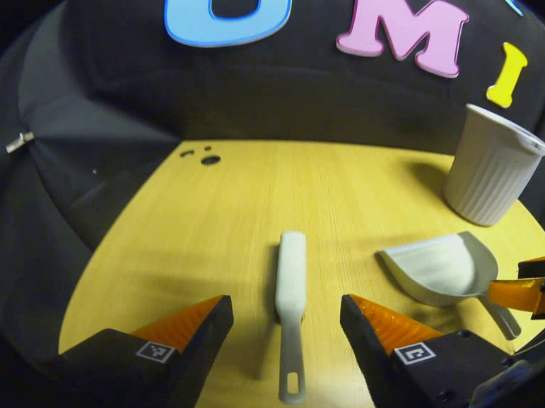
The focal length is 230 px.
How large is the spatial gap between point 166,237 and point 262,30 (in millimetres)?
475

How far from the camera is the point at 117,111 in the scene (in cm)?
46.8

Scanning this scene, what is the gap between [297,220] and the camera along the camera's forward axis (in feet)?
1.247

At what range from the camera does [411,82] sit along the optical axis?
404 millimetres

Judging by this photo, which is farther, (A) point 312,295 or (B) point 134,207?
(B) point 134,207

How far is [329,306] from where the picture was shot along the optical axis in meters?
0.252

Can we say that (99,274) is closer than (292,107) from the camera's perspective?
Yes

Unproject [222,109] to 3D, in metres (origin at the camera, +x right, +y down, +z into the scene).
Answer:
(-0.132, -0.274, 0.525)

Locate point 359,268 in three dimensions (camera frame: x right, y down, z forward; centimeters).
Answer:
(12.3, 10.6, 29.4)

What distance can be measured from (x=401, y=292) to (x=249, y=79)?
21.99 inches

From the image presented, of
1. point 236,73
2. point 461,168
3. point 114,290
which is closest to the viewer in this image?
point 114,290

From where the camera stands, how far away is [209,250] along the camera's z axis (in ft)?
1.083

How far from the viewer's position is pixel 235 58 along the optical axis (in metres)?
0.398

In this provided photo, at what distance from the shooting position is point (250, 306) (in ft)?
0.842

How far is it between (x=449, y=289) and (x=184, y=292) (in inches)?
14.91

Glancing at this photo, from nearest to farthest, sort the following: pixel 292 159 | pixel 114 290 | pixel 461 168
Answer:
pixel 114 290
pixel 461 168
pixel 292 159

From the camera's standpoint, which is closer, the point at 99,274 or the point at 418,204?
the point at 99,274

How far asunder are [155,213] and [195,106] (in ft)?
1.070

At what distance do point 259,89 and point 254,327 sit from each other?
0.531m

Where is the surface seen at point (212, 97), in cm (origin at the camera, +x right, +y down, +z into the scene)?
(-15.2, -29.9, 48.9)

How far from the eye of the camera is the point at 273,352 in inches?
8.01

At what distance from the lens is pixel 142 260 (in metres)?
0.308

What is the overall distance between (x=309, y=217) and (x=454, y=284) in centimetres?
27.8
